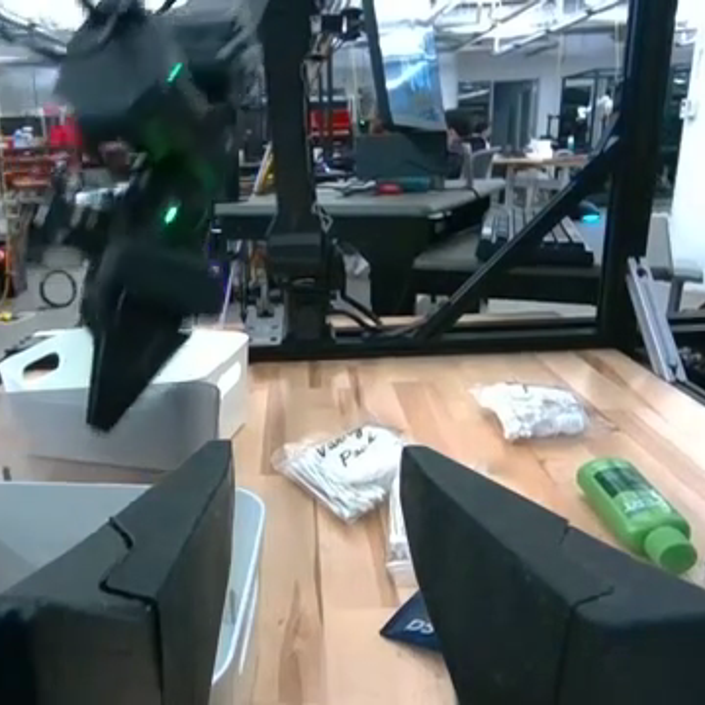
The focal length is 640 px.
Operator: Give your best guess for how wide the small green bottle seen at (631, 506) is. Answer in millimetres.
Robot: ~37 millimetres.
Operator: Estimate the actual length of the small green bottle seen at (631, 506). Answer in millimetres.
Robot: ~87 millimetres.
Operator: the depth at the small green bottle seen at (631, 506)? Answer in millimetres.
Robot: ~376 millimetres.
